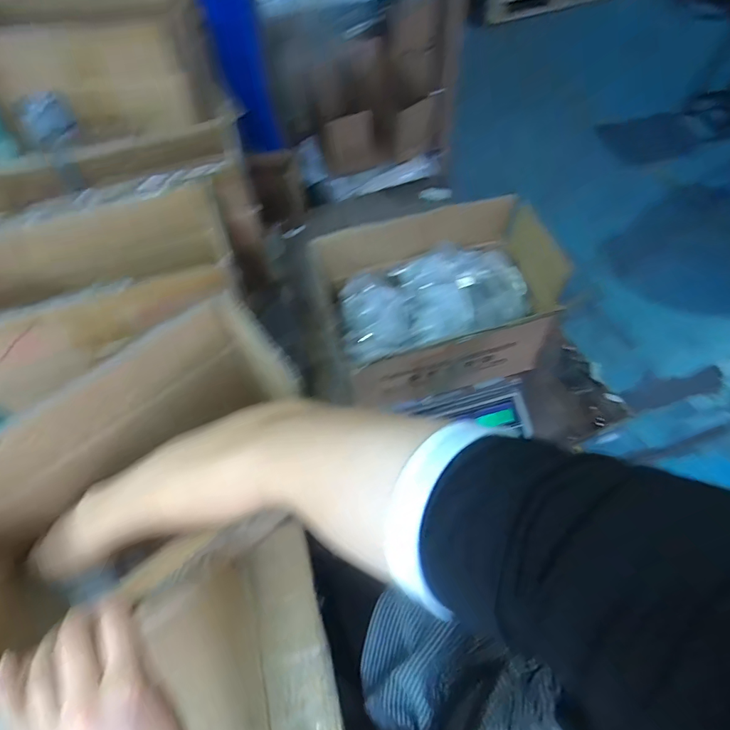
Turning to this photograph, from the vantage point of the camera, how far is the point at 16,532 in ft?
1.36

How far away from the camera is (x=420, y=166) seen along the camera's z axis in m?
1.68

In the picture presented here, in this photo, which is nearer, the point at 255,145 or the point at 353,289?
the point at 353,289

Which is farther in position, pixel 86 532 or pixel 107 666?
pixel 86 532

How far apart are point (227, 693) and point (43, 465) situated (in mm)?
284

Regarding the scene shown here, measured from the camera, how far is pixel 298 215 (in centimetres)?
156.7

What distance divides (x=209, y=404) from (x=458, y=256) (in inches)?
15.85

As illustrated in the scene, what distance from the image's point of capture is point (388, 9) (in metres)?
1.40

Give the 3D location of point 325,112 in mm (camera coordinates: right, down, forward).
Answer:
(-145, -923, 1613)

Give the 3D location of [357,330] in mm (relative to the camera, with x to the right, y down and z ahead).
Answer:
(-11, -49, 624)

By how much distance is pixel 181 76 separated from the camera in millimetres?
683

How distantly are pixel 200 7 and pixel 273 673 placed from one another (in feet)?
4.62

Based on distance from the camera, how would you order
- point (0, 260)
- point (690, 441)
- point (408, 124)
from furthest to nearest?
point (408, 124) → point (690, 441) → point (0, 260)

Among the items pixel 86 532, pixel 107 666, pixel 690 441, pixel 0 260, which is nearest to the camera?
pixel 107 666

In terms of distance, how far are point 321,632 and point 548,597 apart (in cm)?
38.9

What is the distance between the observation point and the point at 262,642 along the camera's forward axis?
18.45 inches

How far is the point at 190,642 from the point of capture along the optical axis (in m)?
0.46

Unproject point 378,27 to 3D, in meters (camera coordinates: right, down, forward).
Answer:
(0.044, -1.119, 1.461)

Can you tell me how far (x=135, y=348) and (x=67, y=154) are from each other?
0.37 m

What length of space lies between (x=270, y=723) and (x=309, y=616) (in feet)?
0.32

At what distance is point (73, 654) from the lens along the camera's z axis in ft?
0.87

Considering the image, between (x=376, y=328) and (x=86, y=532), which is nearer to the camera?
(x=86, y=532)

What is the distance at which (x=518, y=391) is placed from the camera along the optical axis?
0.72m
